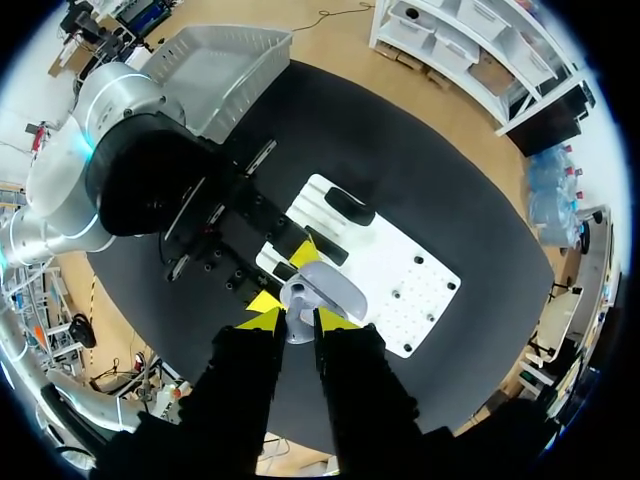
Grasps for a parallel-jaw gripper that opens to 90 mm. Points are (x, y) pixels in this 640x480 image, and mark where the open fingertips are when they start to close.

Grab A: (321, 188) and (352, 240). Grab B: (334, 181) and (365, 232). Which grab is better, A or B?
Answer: B

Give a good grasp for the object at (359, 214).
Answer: [[337, 223], [357, 194]]

